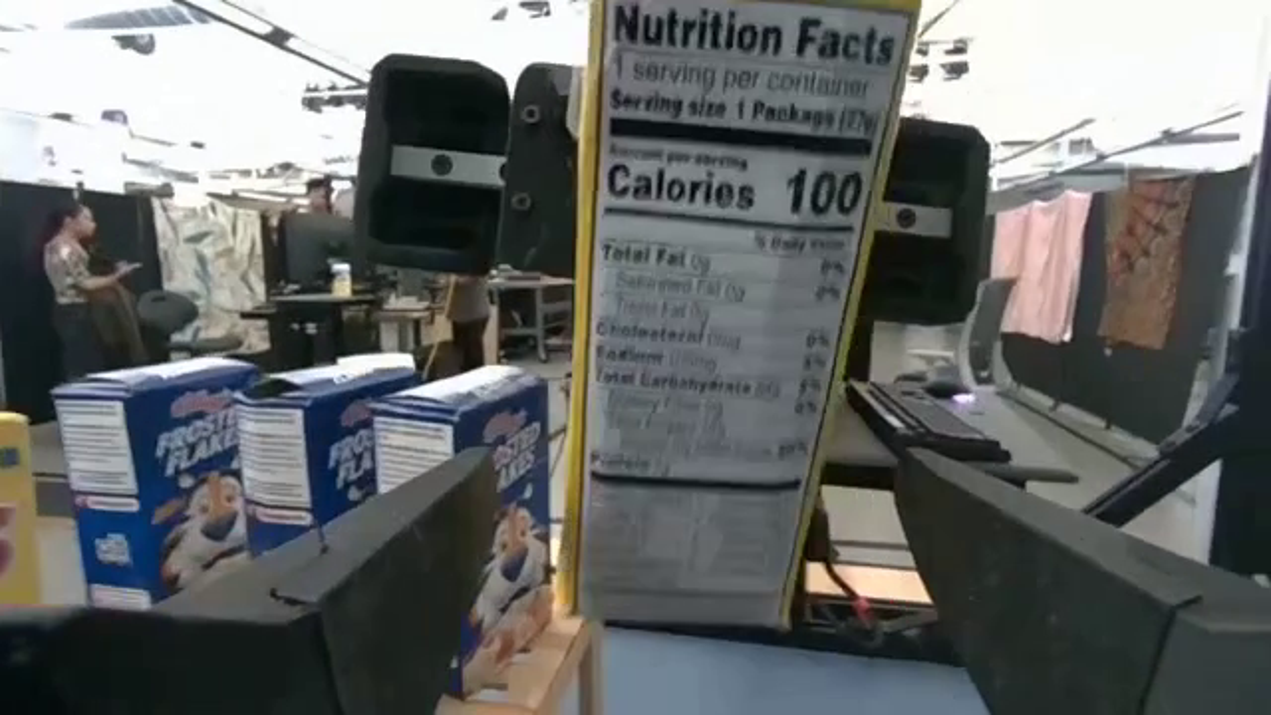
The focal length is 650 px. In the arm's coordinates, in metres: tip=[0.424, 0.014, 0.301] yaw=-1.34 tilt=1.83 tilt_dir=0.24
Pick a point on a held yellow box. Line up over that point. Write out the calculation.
Held yellow box: at (733, 298)
Spot straight below the gripper: (697, 560)
Offset right in the picture ≈ 0.002 m
Offset up in the picture ≈ -0.018 m (as if seen from straight overhead; perspective puts the point's pixel above the landing spot)
Picture right, in the arm's axes = (cos(yaw), sin(yaw)) = (cos(-1.34), sin(-1.34)) = (0.229, -0.973)
Picture up, in the arm's axes = (-sin(yaw), cos(yaw)) = (0.973, 0.229)
Move = offset right × picture right + offset up × picture up = 0.002 × (0.229, -0.973) + (-0.018) × (0.973, 0.229) = (-0.017, -0.006) m
New position = tip + move = (0.424, 0.014) + (-0.017, -0.006) = (0.407, 0.008) m
Length of the move = √((-0.017)² + (-0.006)²) = 0.018 m
Lined up already (within 0.02 m)? 0.018 < 0.02, so yes
